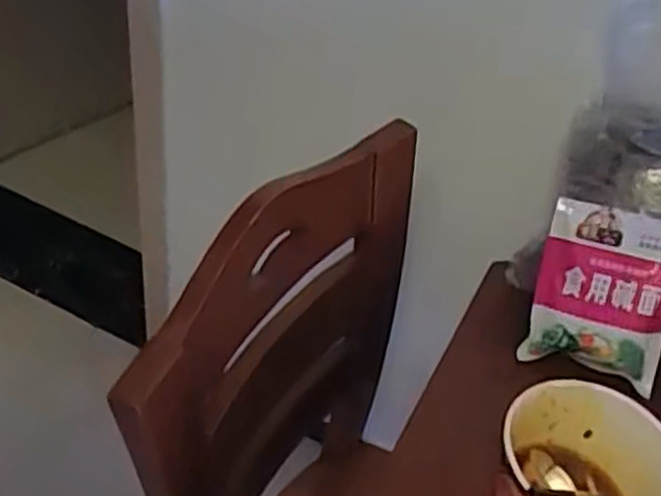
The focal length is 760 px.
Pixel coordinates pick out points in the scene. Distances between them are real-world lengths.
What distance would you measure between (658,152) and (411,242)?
0.838 feet

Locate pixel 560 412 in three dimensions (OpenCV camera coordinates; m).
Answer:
(0.203, 0.146, 0.674)

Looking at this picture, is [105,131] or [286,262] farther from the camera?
[105,131]

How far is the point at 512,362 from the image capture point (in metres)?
0.814

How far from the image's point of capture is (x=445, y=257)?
2.559 ft

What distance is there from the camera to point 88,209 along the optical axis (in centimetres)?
164.2

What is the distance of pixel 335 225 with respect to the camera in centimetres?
71.7

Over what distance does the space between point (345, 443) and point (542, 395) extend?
0.404 metres

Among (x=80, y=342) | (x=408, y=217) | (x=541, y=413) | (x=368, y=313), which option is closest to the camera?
(x=541, y=413)

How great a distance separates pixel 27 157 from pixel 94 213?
0.655ft

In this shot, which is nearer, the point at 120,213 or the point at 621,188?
the point at 621,188

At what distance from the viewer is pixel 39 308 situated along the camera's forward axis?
1557 millimetres

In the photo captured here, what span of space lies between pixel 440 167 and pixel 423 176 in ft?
0.086

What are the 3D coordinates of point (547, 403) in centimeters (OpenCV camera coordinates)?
(19.0, 13.6, 66.7)

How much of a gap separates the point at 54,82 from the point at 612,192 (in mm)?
1203

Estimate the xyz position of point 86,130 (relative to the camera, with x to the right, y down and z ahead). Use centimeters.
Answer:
(-50.4, -24.4, 156.5)

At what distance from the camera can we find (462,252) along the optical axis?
2.529ft

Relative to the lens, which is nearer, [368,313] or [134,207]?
[368,313]

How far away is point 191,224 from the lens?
1469 mm

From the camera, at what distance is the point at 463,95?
2.802 ft

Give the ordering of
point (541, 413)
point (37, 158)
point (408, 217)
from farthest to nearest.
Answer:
point (37, 158) > point (408, 217) > point (541, 413)

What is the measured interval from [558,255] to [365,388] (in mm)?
308

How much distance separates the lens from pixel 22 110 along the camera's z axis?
163.6cm
